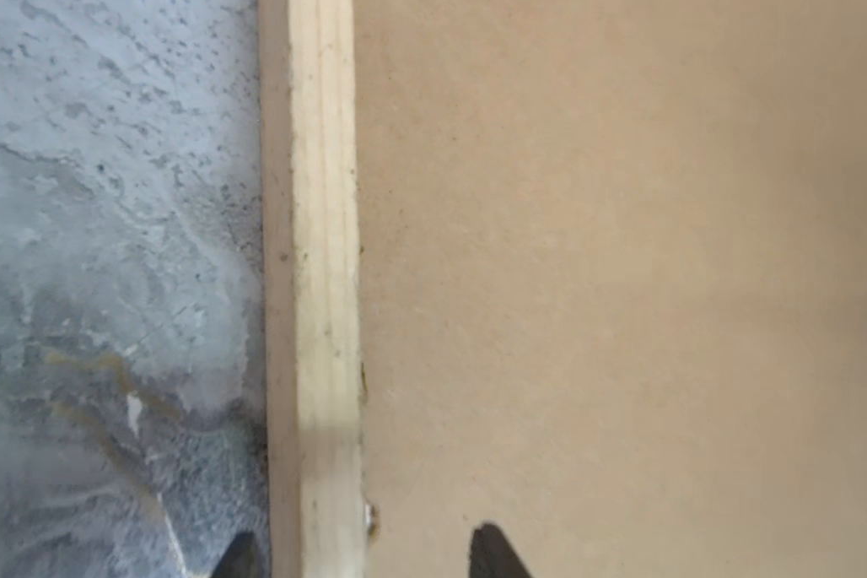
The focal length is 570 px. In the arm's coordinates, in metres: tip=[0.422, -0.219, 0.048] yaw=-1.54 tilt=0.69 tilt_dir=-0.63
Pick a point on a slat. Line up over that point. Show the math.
Slat: at (320, 155)
Where the gripper would land: (318, 519)
Offset right in the picture ≈ 0.000 m
Offset up in the picture ≈ 0.066 m
Picture right, in the arm's axes = (cos(yaw), sin(yaw)) = (cos(-1.54), sin(-1.54)) = (0.031, -1.000)
Picture up, in the arm's axes = (-sin(yaw), cos(yaw)) = (1.000, 0.031)
Move = offset right × picture right + offset up × picture up = 0.000 × (0.031, -1.000) + 0.066 × (1.000, 0.031) = (0.066, 0.002) m
Goal = tip + move = (0.422, -0.219) + (0.066, 0.002) = (0.488, -0.217) m
Distance to move = √(0.066² + 0.002²) = 0.066 m
Already lined up (within 0.02 m)? 0.066 ≥ 0.02, so no
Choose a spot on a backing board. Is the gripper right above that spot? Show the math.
Backing board: at (649, 155)
Where the gripper would land: (318, 519)
Offset right in the picture ≈ 0.110 m
Offset up in the picture ≈ 0.077 m
Picture right, in the arm's axes = (cos(yaw), sin(yaw)) = (cos(-1.54), sin(-1.54)) = (0.031, -1.000)
Picture up, in the arm's axes = (-sin(yaw), cos(yaw)) = (1.000, 0.031)
Move = offset right × picture right + offset up × picture up = 0.110 × (0.031, -1.000) + 0.077 × (1.000, 0.031) = (0.080, -0.108) m
Goal = tip + move = (0.422, -0.219) + (0.080, -0.108) = (0.502, -0.327) m
Distance to move = √(0.080² + (-0.108)²) = 0.134 m
Lined up (within 0.02 m)? 0.134 ≥ 0.02, so no
